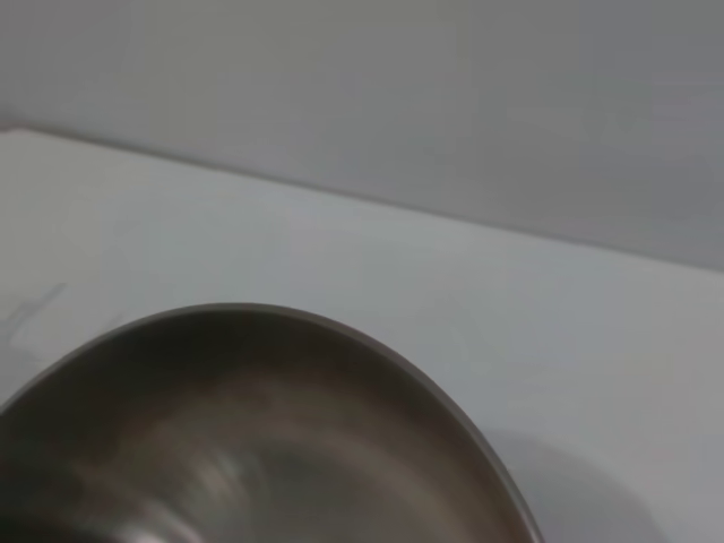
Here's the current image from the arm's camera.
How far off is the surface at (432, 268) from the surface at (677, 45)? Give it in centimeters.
18.6 cm
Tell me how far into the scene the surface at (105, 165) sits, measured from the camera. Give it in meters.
0.570 m
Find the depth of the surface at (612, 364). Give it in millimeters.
369 mm
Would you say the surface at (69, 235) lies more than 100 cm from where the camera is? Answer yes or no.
no
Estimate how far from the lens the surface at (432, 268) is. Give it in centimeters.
43.8 cm
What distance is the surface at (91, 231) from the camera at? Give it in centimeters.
51.2 cm
